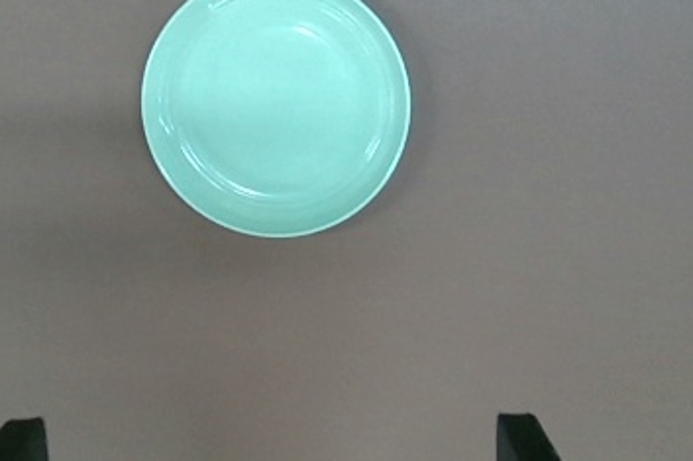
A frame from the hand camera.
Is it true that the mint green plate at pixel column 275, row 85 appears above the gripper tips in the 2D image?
yes
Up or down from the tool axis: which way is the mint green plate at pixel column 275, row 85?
up
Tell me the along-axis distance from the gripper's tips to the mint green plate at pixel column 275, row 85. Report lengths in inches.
approx. 16.7 in
